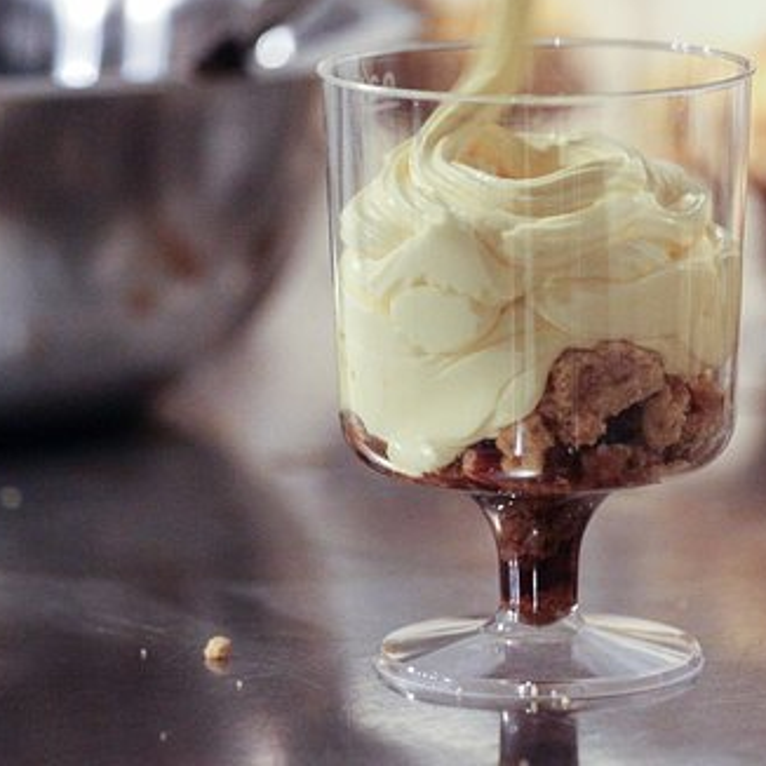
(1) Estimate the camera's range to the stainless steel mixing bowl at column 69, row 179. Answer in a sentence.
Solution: The camera is separated from the stainless steel mixing bowl at column 69, row 179 by 0.819 meters.
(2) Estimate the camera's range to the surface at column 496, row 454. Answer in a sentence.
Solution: The camera is separated from the surface at column 496, row 454 by 0.671 meters.
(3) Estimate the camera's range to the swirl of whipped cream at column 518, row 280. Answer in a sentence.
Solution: The camera is separated from the swirl of whipped cream at column 518, row 280 by 0.663 meters.
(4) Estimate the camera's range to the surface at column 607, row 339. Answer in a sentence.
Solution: The camera is separated from the surface at column 607, row 339 by 0.665 meters.
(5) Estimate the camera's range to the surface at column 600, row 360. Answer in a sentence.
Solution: The camera is separated from the surface at column 600, row 360 by 0.665 meters.
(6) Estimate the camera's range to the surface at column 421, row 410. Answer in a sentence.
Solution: The camera is separated from the surface at column 421, row 410 by 0.672 meters.
